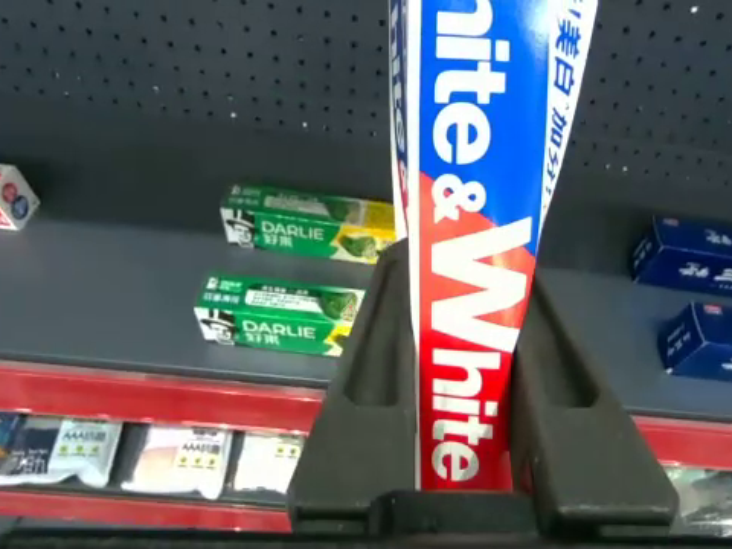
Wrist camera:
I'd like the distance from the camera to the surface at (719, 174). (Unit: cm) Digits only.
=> 54.4
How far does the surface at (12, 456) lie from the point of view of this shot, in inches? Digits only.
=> 28.6
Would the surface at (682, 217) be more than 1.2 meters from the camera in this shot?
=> no
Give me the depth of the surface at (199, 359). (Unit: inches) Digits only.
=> 15.4
